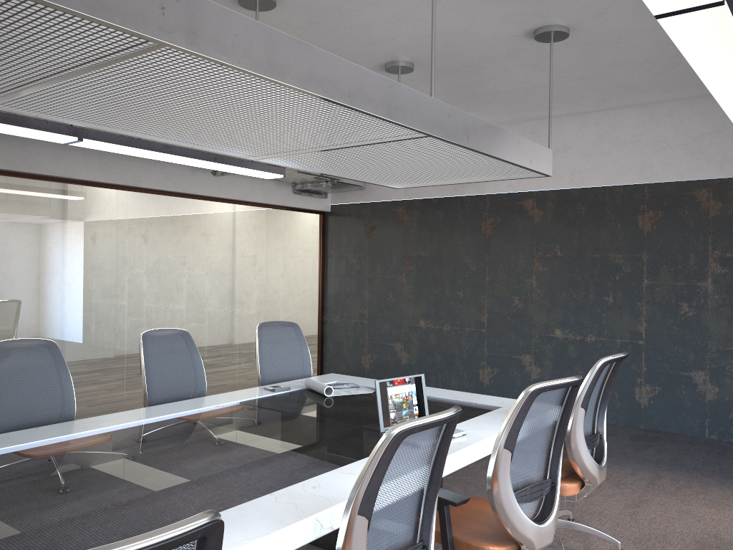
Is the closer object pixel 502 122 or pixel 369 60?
pixel 369 60

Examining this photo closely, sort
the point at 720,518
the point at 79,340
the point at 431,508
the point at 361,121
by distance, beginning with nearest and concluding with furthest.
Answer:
the point at 431,508 → the point at 361,121 → the point at 720,518 → the point at 79,340

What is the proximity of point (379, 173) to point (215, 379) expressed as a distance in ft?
13.3

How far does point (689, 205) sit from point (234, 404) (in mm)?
4937

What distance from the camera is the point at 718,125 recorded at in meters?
6.18

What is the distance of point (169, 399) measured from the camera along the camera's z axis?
13.9 feet

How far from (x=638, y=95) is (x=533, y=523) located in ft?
16.4

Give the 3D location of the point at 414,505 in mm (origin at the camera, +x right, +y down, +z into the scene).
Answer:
(164, 783, 2160)

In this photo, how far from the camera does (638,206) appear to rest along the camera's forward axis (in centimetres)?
663

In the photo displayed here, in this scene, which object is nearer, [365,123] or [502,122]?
[365,123]

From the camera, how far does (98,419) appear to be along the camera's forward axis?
3.48 m

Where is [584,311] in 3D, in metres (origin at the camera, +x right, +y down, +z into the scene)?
(2.39, 0.40, 6.96)

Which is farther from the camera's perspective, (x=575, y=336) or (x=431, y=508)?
(x=575, y=336)

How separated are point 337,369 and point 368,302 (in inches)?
43.8

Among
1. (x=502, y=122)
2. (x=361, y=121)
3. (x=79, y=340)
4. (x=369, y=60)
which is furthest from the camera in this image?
(x=502, y=122)

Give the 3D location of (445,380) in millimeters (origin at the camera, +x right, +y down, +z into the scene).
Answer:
(998, 1332, 8009)

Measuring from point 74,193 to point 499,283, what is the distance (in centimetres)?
474

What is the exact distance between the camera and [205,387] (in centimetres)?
445

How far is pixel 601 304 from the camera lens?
270 inches

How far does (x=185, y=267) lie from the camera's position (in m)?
7.32

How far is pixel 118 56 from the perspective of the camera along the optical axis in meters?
2.15

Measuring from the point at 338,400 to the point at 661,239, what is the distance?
4160mm

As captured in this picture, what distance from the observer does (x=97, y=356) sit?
648 centimetres
